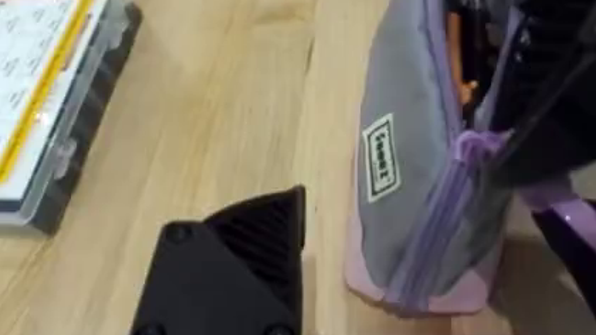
**Question:** Estimate the distance that separates the point at x=487, y=305 and the point at x=173, y=297. Measure in inches. Round it.
**Answer:** 7

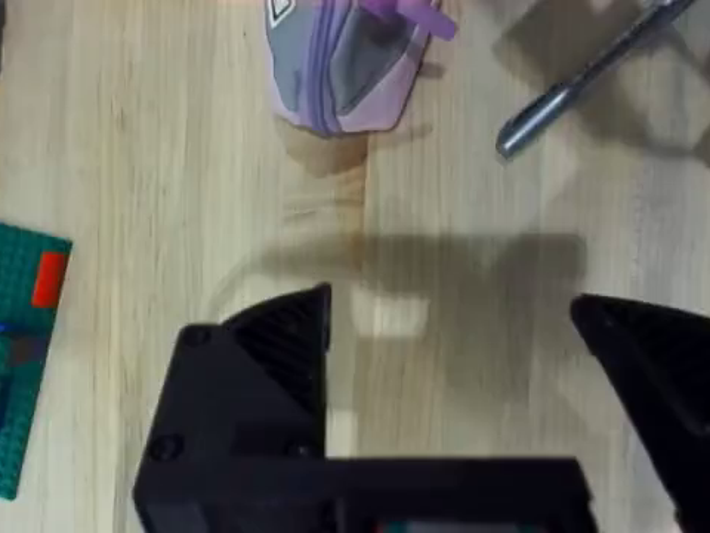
**Question:** Estimate the distance that separates the silver pen at pixel x=586, y=77 and the point at x=120, y=376. Measure in inches. Round it.
**Answer:** 12

